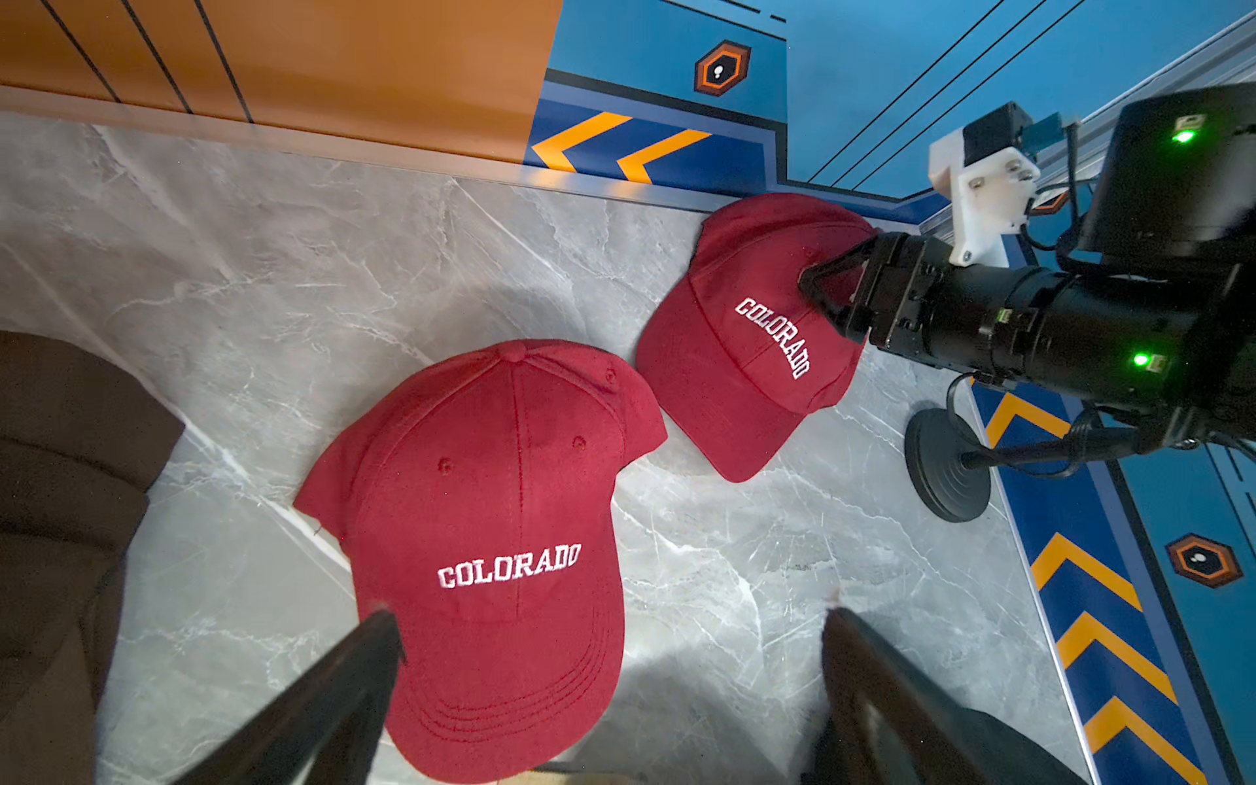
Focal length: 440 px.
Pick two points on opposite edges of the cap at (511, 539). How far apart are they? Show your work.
Actual size ≈ 22.1 cm
Endpoints: (438, 364), (590, 728)
Size in the image = sqrt((590 - 438)^2 + (728 - 364)^2) = 394 px
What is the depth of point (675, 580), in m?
0.338
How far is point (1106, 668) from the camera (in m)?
0.499
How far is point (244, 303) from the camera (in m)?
0.280
